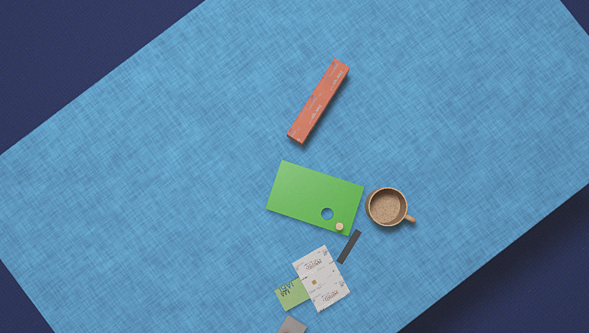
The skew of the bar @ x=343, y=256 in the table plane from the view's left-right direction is 58 deg.
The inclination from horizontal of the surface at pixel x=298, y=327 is 0 deg.
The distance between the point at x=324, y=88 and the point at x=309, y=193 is 20.8 centimetres.
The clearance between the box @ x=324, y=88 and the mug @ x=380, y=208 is 16.6 centimetres.
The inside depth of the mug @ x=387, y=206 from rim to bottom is 6.3 centimetres.
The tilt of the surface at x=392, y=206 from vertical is 90 deg.
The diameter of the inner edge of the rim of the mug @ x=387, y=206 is 7.0 centimetres.
